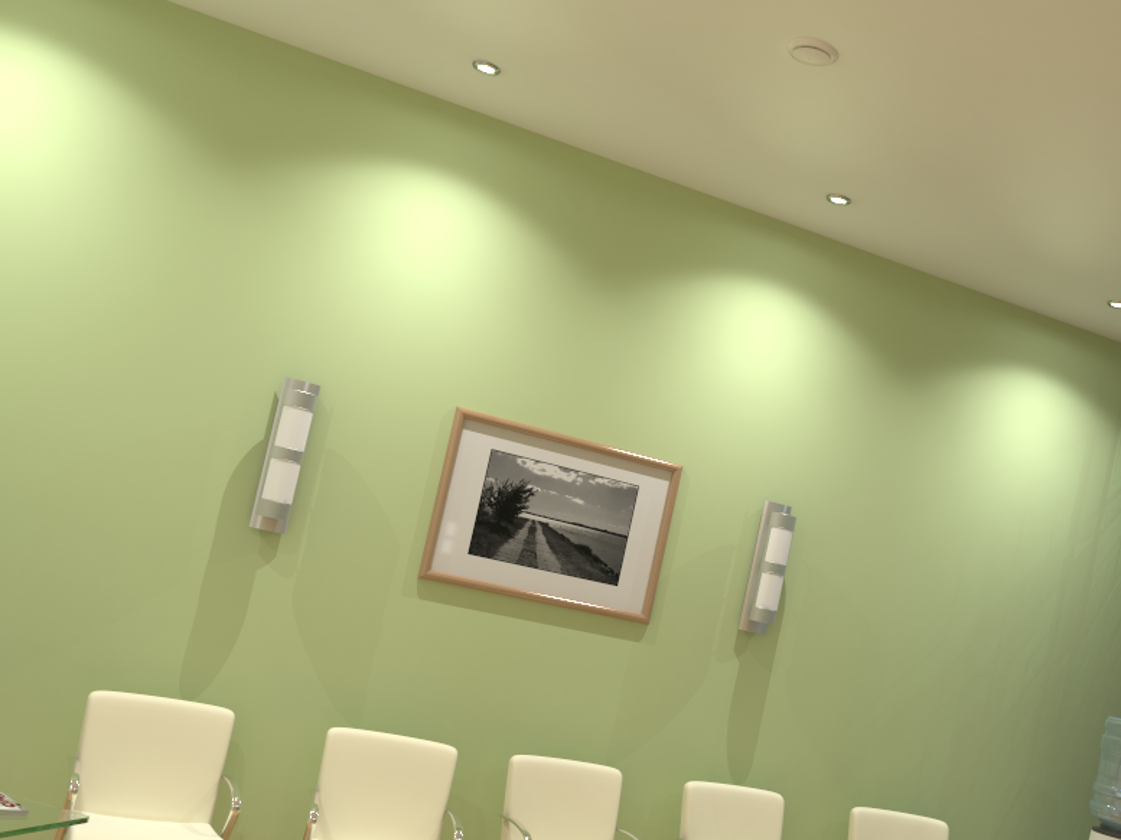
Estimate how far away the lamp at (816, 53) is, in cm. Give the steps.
Opposite edges: (788, 48), (838, 55)
Actual size ≈ 15.6 cm
Apparent size = √((838 − 788)² + (55 − 48)²) = 50 px
Focal length ≈ 1280 px
Distance from the camera = focal length × actual size / apparent size = 1280 × 15.6 / 50 = 399.4 cm
